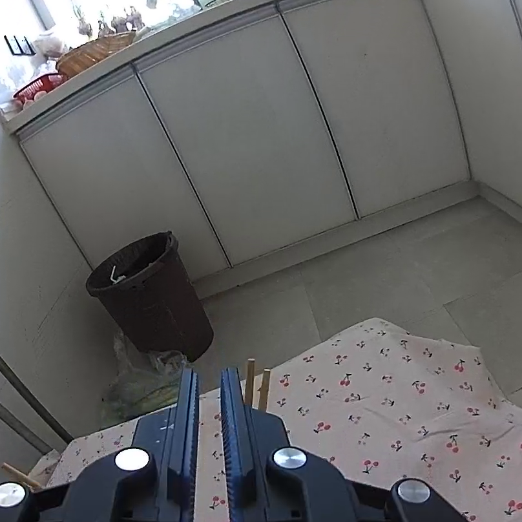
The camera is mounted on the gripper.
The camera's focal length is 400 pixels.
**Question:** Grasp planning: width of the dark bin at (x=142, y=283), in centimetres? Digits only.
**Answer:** 21.0

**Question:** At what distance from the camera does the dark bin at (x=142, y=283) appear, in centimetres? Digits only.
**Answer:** 88.9

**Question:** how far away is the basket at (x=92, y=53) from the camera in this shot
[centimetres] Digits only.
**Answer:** 97.2

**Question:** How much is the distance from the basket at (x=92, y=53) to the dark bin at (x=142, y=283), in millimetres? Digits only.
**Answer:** 692

